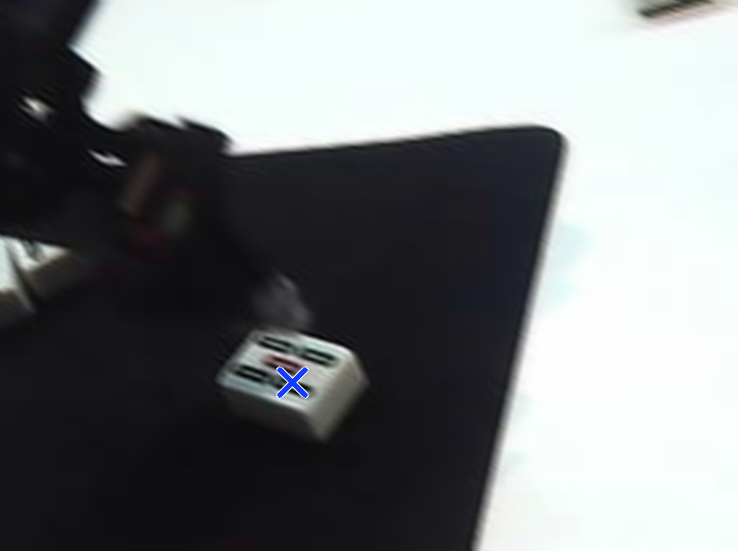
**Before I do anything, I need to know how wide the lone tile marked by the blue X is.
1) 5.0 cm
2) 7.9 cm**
1) 5.0 cm

